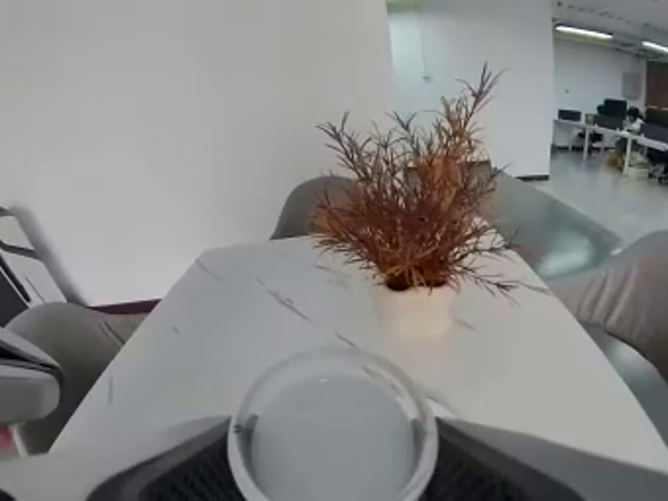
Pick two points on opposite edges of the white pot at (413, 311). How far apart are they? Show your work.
Physical size ≈ 8.4 cm
Edges: (379, 311), (450, 313)
Size in pixels = √((450 - 379)² + (313 - 311)²) = 71 px
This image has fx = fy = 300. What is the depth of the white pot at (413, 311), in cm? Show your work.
Distance = focal length × physical size / size in pixels = 300 × 8.4 / 71 = 35.5 cm
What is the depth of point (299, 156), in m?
1.352
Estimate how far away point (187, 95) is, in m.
1.202
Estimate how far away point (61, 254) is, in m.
1.694
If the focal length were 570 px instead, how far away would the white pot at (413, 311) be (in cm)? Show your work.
Distance = focal length × physical size / size in pixels = 570 × 8.4 / 71 = 67.4 cm
